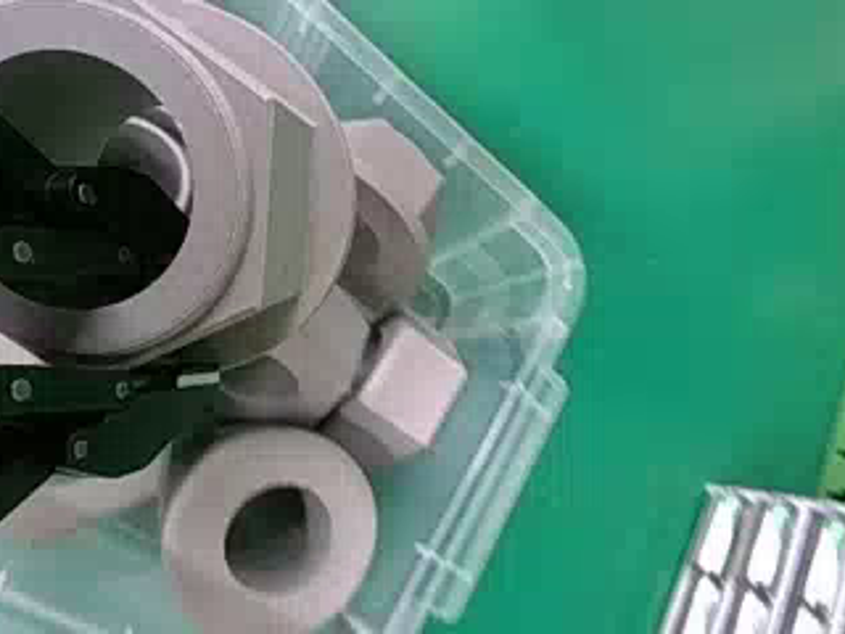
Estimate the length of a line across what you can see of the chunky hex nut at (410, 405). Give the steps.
Actual size ≈ 5.0 cm
Edge pixels: (366, 381), (442, 423)
Size in the image = √((442 - 366)² + (423 - 381)²) = 87 px
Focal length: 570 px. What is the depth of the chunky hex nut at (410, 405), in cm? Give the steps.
Depth = focal length × actual size / size in the image = 570 × 5.0 / 87 = 32.8 cm
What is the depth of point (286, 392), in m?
0.306
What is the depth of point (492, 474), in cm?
28.3
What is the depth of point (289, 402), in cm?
30.2
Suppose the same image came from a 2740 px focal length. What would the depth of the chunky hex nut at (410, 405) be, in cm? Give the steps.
Depth = focal length × actual size / size in the image = 2740 × 5.0 / 87 = 157.5 cm
